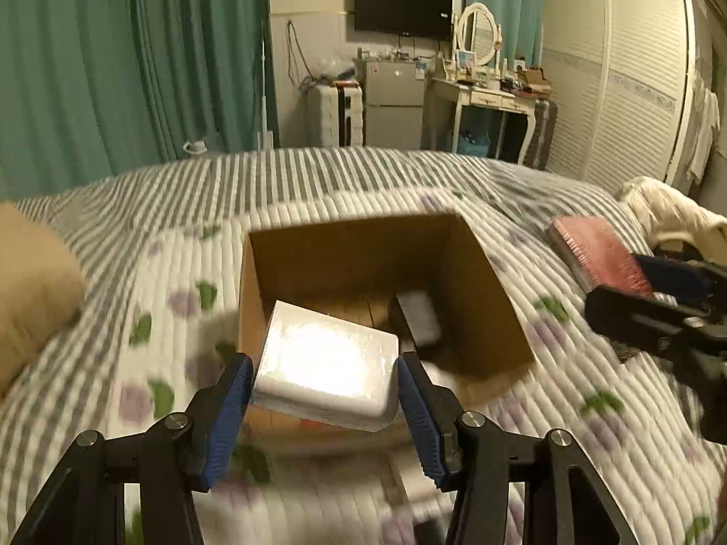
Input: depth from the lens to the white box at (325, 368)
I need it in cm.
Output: 10.3 centimeters
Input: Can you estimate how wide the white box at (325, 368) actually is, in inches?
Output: 1.9 inches
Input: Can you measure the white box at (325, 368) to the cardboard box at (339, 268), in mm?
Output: 249 millimeters
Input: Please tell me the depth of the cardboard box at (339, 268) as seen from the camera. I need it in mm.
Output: 347 millimeters
